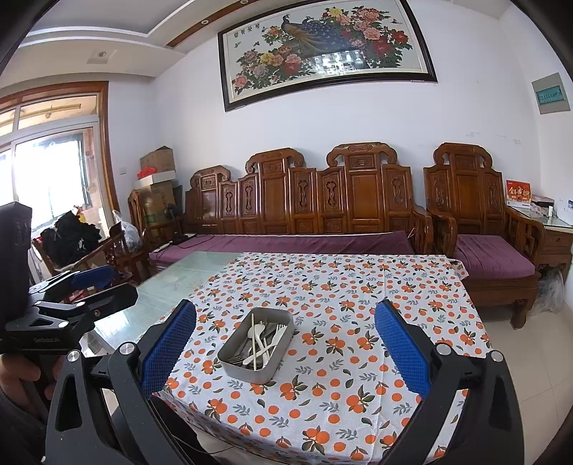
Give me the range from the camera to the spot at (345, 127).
around 4.8 ft
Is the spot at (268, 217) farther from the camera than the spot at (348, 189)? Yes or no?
yes
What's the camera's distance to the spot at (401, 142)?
around 4.3 ft
